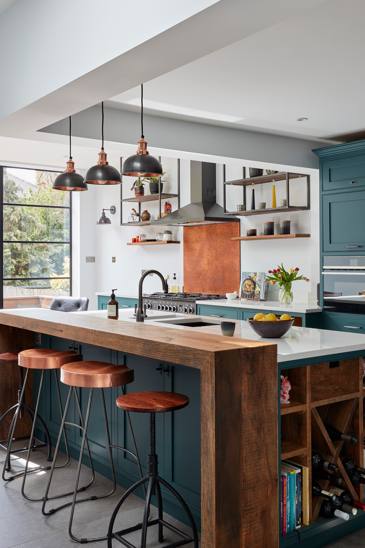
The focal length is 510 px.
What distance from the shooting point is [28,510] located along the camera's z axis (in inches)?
113

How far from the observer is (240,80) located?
11.5 feet

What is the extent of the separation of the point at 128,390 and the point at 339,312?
256cm

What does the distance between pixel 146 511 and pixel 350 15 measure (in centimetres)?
261

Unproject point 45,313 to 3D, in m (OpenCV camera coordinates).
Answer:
(-1.00, 0.29, 3.76)

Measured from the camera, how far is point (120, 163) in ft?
26.6

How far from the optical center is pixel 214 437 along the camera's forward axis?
6.60ft

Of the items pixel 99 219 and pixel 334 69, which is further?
pixel 99 219

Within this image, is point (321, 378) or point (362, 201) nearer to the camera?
point (321, 378)

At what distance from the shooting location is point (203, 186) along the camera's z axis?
21.0ft

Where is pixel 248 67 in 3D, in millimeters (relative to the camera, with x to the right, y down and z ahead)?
(423, -1319, 3256)

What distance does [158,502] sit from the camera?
8.49 ft

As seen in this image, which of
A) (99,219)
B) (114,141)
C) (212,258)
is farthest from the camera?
(99,219)

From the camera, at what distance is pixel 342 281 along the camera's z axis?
4.93m

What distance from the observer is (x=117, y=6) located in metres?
2.30

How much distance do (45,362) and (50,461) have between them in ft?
3.12

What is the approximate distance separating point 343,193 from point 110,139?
7.69 ft

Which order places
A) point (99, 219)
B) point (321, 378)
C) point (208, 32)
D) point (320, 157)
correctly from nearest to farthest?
point (208, 32), point (321, 378), point (320, 157), point (99, 219)

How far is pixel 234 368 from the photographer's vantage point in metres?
2.08

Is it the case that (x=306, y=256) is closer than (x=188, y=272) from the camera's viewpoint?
Yes

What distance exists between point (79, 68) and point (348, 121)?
286cm

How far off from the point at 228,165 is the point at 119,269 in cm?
339

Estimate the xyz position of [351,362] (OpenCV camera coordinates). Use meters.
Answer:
(0.87, 0.46, 2.63)
